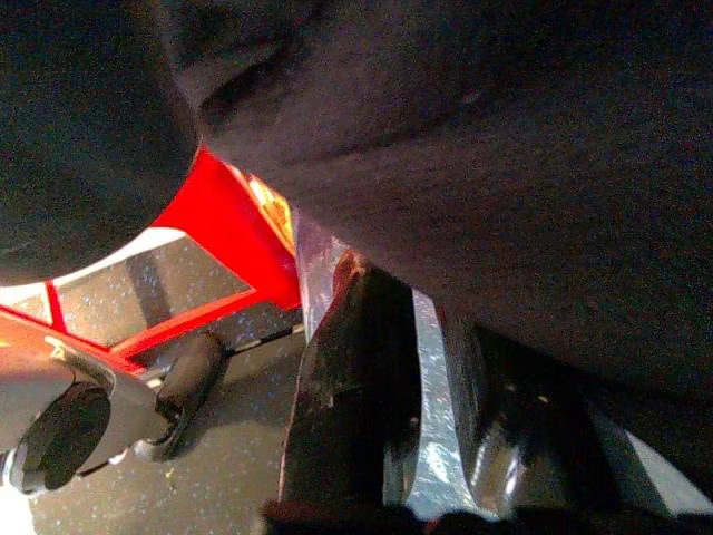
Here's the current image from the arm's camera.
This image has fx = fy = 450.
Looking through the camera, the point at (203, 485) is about 65.4 cm away.
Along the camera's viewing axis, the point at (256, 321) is 71.2 cm out.
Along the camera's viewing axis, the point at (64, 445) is 33.9 cm out.
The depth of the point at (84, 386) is 36.4 cm.
